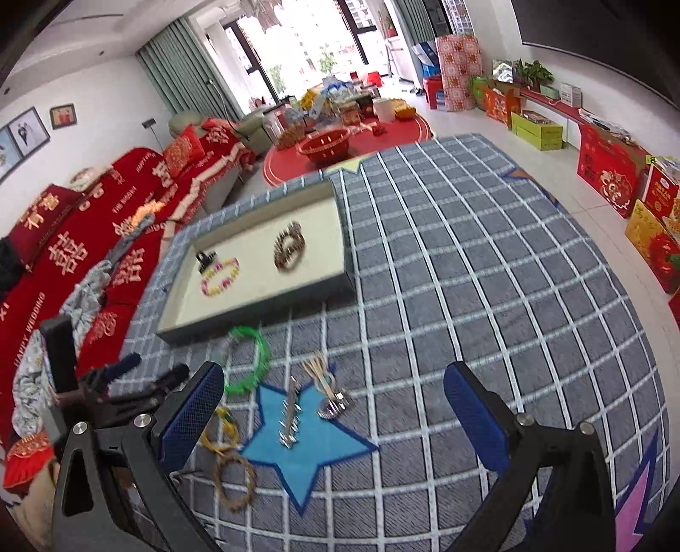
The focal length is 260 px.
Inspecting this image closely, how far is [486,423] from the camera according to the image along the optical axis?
6.5cm

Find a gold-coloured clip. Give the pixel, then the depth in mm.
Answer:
(325, 382), 218 mm

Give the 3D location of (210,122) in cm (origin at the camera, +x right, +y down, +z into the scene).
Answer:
(-126.2, -172.8, 207.7)

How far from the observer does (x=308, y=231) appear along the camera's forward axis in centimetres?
36.2

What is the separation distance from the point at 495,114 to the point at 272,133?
204.1 centimetres

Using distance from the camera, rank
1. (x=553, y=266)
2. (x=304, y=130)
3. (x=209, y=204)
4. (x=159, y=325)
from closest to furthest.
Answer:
1. (x=553, y=266)
2. (x=159, y=325)
3. (x=304, y=130)
4. (x=209, y=204)

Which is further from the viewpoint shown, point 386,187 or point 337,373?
point 386,187

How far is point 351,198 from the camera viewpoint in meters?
0.381

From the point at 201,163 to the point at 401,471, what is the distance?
208.2 cm

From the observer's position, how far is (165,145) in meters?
2.206

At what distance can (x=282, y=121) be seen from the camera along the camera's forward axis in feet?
3.778

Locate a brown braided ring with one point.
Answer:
(234, 481)

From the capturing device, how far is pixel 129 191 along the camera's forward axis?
140.7 cm

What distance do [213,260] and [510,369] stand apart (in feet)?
1.443

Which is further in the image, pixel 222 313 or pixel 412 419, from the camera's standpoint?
pixel 222 313

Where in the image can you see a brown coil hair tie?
[289,251]

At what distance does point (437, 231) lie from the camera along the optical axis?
282mm

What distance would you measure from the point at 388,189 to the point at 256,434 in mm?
360

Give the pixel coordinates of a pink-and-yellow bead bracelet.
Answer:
[218,279]

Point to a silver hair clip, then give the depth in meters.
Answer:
(289, 418), 0.205 meters

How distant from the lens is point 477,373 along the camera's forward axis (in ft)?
0.582

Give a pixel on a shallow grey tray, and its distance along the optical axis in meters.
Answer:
(272, 297), 0.262 meters

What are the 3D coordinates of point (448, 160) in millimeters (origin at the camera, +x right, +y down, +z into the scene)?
(191, -215, 364)
